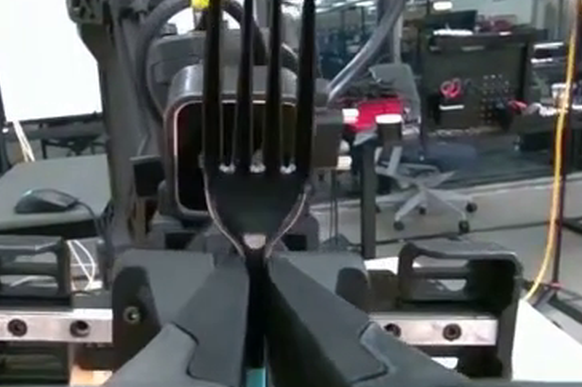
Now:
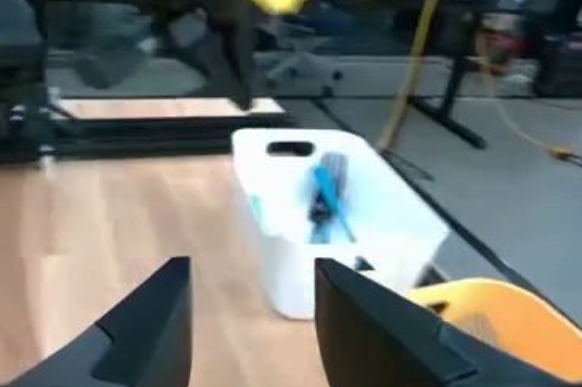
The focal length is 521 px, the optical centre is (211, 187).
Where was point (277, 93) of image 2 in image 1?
[407, 235]
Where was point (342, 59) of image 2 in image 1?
[474, 191]
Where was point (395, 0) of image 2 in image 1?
[518, 127]
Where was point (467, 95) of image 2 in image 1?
out of view
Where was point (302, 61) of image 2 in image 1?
[429, 198]
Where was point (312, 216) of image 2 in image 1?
out of view
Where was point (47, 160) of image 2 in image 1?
hidden
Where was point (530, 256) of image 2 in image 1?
out of view
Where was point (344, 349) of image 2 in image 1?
on the gripper
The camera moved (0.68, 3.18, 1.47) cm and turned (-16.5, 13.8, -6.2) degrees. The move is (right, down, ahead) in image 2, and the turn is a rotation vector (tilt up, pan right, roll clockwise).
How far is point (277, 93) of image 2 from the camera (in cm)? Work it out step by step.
In image 1: (407, 235)
Lens distortion: small
Corrected for the turn = (407, 235) rotated by (16.5, -13.8, 6.2) degrees = (276, 98)
Parallax in y = 98 - 93 = 5 px, too small to triangulate
Estimated depth: about 340.0 cm
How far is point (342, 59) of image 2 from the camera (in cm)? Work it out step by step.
In image 1: (474, 191)
Lens distortion: small
Corrected for the turn = (474, 191) rotated by (16.5, -13.8, 6.2) degrees = (342, 64)
Parallax in y = 64 - 59 = 5 px, too small to triangulate
Estimated depth: about 385.0 cm
